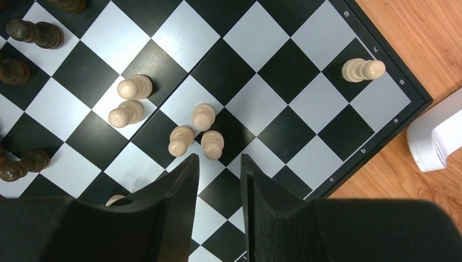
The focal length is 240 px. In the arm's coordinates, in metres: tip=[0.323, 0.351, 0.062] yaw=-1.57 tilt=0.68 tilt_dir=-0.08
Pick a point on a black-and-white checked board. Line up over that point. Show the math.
Black-and-white checked board: pixel (249, 57)
Where the gripper would land: (219, 160)
Gap right in the image ~ 0.020 m
Gap up in the image ~ 0.065 m
Image right, in the arm's axes = (cos(yaw), sin(yaw)) = (cos(-1.57), sin(-1.57)) = (0.001, -1.000)
Image up, in the arm's axes = (-sin(yaw), cos(yaw)) = (1.000, 0.001)
Move = gap right * image right + gap up * image up = 0.020 * (0.001, -1.000) + 0.065 * (1.000, 0.001) = (0.065, -0.020) m
Goal = tip + move = (0.323, 0.351) + (0.065, -0.020) = (0.388, 0.331) m
Distance to move = sqrt(0.065**2 + (-0.020)**2) = 0.068 m
Already lined up (within 0.02 m)? 0.068 >= 0.02, so no
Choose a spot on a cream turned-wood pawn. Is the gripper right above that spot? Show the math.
Cream turned-wood pawn: pixel (360, 70)
Where the gripper would land: (219, 160)
Gap right in the image ~ 0.088 m
Gap up in the image ~ 0.055 m
Image right, in the arm's axes = (cos(yaw), sin(yaw)) = (cos(-1.57), sin(-1.57)) = (0.001, -1.000)
Image up, in the arm's axes = (-sin(yaw), cos(yaw)) = (1.000, 0.001)
Move = gap right * image right + gap up * image up = 0.088 * (0.001, -1.000) + 0.055 * (1.000, 0.001) = (0.055, -0.088) m
Goal = tip + move = (0.323, 0.351) + (0.055, -0.088) = (0.378, 0.263) m
Distance to move = sqrt(0.055**2 + (-0.088)**2) = 0.104 m
Lined up (within 0.02 m)? 0.104 >= 0.02, so no
